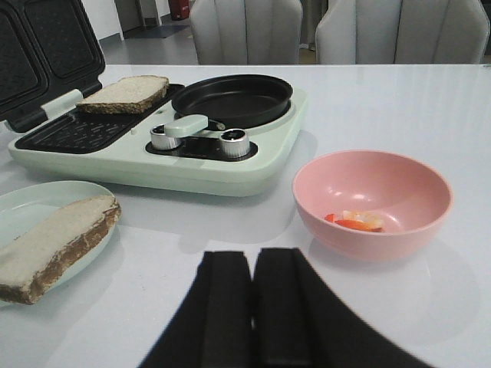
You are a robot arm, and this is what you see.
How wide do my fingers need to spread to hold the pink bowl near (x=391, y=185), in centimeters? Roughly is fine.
12
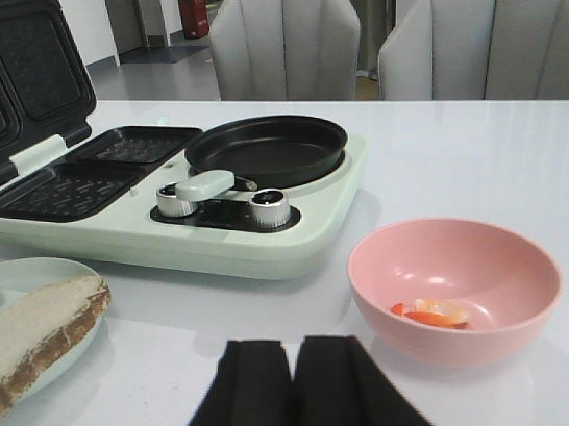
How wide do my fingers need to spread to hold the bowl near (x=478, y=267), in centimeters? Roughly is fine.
12
